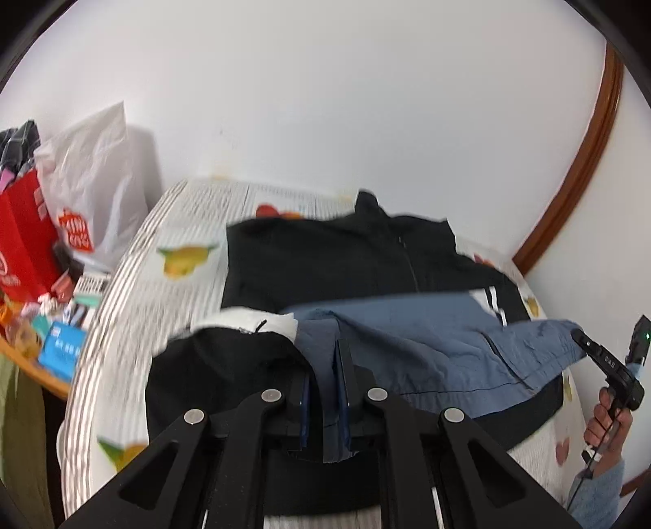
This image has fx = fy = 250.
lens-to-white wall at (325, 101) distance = 33 centimeters.
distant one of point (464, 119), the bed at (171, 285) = Point (464, 119).
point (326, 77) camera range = 30 centimeters.
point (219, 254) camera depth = 28 centimeters.
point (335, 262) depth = 32 centimeters.
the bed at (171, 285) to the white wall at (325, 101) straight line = 35 centimeters.
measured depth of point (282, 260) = 29 centimeters.
